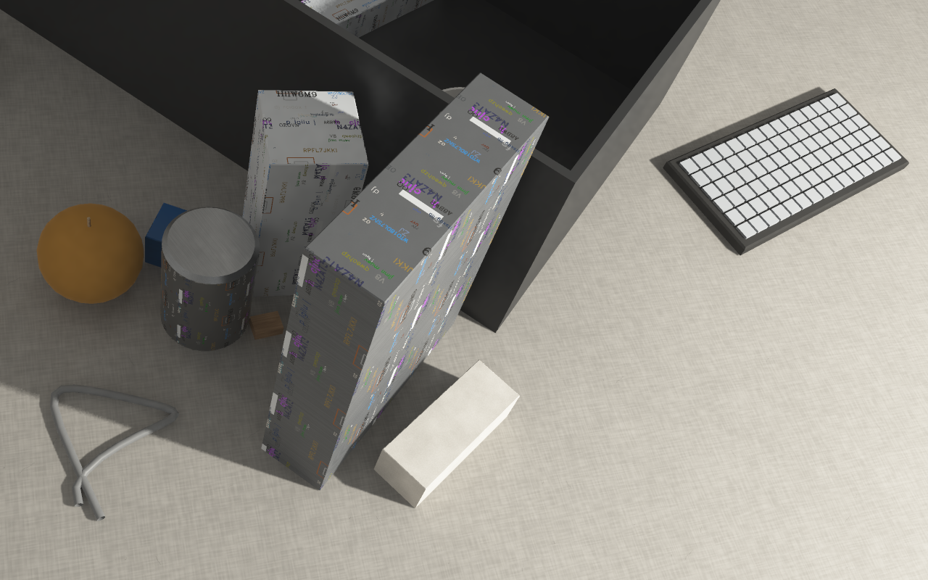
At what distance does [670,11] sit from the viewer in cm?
108.5

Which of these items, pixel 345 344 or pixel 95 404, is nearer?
pixel 345 344

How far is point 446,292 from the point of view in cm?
78.5

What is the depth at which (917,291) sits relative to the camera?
111.7cm

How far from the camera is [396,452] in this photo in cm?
80.8

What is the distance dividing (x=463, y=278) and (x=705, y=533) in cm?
31.1

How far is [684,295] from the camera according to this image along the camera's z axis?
102.9 centimetres

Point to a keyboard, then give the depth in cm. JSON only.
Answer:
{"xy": [784, 169], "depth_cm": 114.7}

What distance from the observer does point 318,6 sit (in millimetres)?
1066

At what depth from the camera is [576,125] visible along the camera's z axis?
44.14 inches

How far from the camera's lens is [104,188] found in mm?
925

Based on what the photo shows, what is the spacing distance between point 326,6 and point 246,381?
0.433 meters

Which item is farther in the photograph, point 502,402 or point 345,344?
point 502,402

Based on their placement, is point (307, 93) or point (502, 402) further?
point (502, 402)

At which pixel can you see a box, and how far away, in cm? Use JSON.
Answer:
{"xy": [299, 177], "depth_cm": 77.4}

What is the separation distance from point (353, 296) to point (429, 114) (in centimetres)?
24.3

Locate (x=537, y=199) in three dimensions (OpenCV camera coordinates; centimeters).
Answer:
(5.8, -7.1, 80.1)

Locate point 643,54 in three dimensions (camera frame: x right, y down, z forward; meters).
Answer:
(0.200, -0.262, 1.138)

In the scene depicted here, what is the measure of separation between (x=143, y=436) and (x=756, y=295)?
0.618 meters
